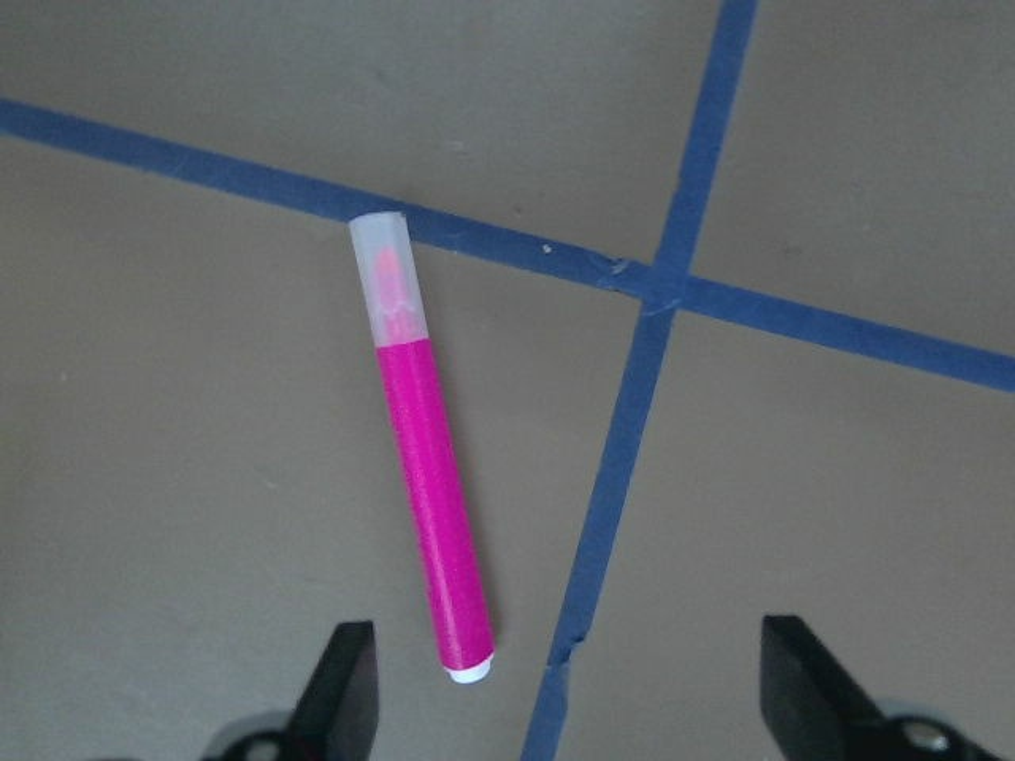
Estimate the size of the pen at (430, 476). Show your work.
True size ≈ 13.3 cm
Endpoints: (375, 214), (473, 681)
Apparent size = √((473 - 375)² + (681 - 214)²) = 477 px
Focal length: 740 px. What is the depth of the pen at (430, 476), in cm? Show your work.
Depth = focal length · true size / apparent size = 740 · 13.3 / 477 = 20.6 cm
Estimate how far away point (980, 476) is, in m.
0.213
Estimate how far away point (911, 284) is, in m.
0.209
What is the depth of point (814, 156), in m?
0.206
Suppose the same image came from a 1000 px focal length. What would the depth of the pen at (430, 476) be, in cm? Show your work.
Depth = focal length · true size / apparent size = 1000 · 13.3 / 477 = 27.9 cm
